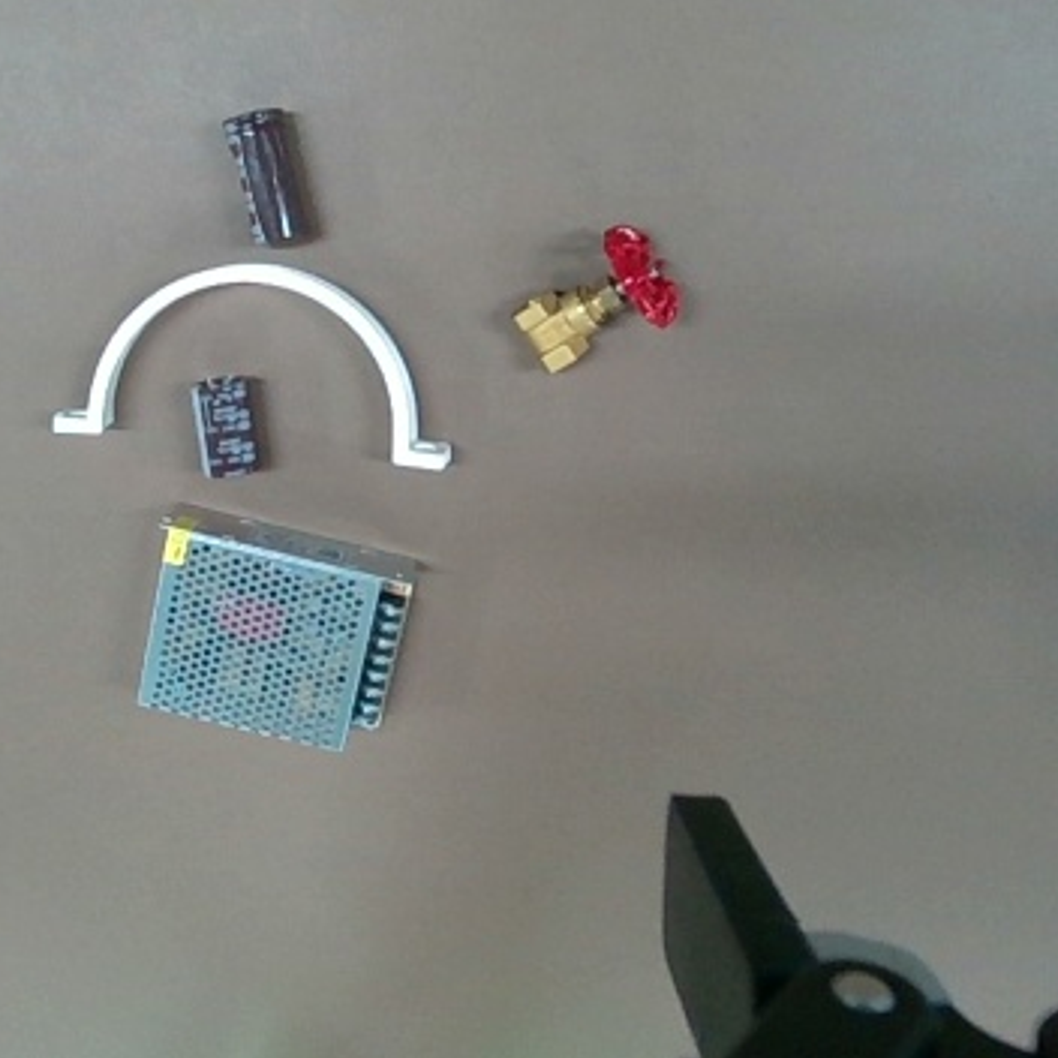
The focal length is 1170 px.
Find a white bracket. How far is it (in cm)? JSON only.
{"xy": [416, 452], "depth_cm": 57.3}
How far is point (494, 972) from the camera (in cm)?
65.7
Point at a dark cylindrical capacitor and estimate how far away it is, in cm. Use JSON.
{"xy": [259, 136], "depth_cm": 54.6}
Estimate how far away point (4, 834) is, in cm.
66.1
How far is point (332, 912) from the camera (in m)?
0.66
